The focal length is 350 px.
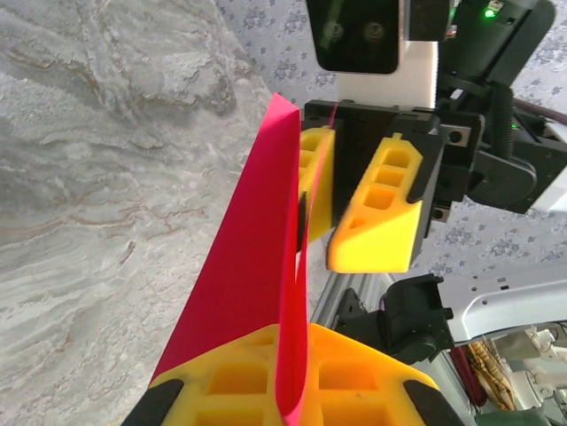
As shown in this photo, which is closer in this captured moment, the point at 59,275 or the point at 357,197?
the point at 357,197

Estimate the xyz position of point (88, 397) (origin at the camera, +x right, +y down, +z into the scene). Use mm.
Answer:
(-124, 114, 213)

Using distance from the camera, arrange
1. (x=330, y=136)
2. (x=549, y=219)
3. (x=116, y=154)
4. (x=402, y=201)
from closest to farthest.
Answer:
1. (x=402, y=201)
2. (x=330, y=136)
3. (x=116, y=154)
4. (x=549, y=219)

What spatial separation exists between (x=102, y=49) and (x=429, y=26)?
338mm

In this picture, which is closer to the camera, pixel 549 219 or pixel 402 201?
pixel 402 201

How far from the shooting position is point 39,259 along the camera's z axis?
22.5 cm

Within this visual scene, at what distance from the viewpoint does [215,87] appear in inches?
19.95

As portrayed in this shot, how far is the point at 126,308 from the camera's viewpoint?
25.8 cm

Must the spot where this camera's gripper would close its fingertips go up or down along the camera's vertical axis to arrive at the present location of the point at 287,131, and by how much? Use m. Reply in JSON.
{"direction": "up", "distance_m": 0.073}

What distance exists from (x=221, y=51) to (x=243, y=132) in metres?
0.17

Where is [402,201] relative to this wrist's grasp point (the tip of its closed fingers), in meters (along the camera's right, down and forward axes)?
(0.043, -0.040, 0.040)

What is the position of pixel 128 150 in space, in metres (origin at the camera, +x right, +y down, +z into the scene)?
(-0.149, -0.059, 0.325)

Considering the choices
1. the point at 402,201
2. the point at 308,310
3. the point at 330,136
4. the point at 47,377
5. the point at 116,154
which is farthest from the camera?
the point at 308,310

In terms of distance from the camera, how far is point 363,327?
44.6 centimetres

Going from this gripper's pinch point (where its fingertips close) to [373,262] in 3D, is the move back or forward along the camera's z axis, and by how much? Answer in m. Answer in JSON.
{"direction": "forward", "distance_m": 0.043}

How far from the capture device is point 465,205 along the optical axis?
0.67 metres

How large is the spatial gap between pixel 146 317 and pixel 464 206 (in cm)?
60.7

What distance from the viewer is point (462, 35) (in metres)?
0.20

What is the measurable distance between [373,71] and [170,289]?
0.23m

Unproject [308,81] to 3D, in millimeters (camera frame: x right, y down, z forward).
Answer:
(41, -261, 685)

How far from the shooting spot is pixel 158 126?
37.1 cm

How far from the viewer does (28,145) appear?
0.822ft

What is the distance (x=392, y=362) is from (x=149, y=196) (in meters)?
0.30

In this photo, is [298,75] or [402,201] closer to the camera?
[402,201]

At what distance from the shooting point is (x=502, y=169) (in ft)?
0.73

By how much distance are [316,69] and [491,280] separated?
1.599 ft

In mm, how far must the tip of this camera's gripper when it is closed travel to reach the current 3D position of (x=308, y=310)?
370
